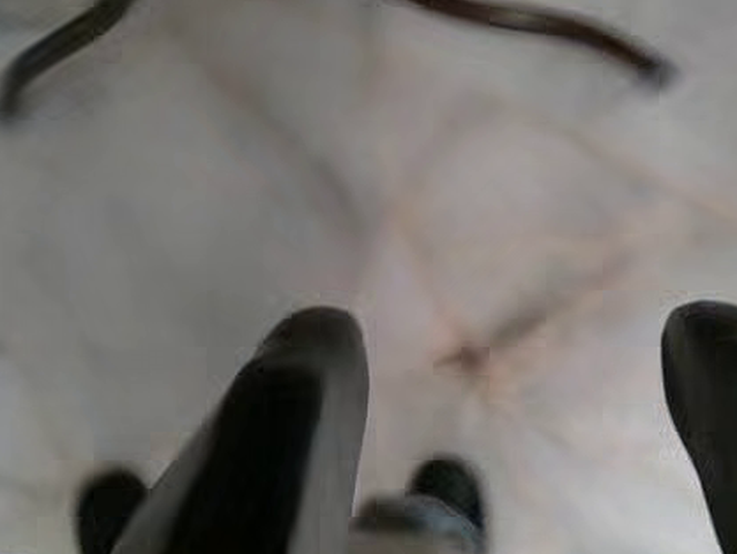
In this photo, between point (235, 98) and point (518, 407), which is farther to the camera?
point (235, 98)

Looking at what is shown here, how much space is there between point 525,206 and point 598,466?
0.238m

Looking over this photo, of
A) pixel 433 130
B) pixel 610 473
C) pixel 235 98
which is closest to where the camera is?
pixel 610 473

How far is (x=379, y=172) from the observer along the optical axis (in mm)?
679

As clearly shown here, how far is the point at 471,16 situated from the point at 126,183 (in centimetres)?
46.3

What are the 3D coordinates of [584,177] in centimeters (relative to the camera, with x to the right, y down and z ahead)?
(19.5, -9.0, 62.8)

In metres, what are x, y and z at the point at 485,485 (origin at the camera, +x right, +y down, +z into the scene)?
(0.101, 0.181, 0.599)

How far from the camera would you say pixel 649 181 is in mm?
619

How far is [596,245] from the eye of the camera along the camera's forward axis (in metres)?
0.616

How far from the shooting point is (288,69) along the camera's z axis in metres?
0.780

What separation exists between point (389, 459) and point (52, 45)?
1.718 feet

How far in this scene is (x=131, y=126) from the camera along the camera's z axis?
84.4 cm

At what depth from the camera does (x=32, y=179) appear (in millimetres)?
862

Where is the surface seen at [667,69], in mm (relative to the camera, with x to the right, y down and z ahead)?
(282, -196, 651)

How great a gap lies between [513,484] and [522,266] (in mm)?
191

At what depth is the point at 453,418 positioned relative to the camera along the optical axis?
61.4 cm

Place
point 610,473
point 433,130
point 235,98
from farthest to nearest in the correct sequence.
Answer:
1. point 235,98
2. point 433,130
3. point 610,473

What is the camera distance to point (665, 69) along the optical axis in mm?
645

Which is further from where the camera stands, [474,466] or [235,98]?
[235,98]

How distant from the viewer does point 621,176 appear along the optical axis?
0.623 m

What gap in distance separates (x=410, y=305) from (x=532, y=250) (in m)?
0.120

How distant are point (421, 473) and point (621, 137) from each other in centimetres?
35.2
